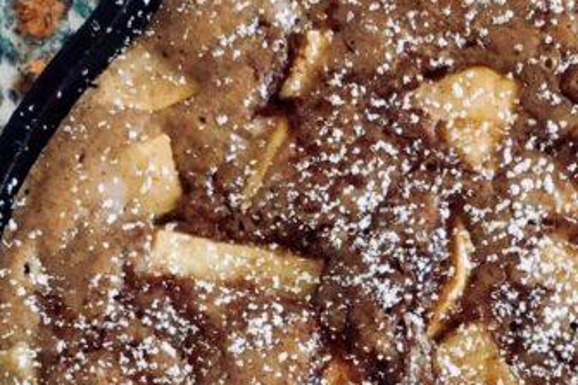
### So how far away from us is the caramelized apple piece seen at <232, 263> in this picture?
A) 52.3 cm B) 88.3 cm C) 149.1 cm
A

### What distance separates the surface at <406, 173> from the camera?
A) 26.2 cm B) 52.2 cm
B

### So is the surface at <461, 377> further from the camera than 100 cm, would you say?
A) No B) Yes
A

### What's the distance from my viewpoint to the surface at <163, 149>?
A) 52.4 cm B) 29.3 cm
A

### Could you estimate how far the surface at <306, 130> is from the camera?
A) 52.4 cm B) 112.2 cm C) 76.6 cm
A

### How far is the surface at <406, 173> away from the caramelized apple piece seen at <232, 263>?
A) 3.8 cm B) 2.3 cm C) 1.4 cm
A

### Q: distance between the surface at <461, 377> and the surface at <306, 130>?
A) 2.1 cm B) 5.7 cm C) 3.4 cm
B

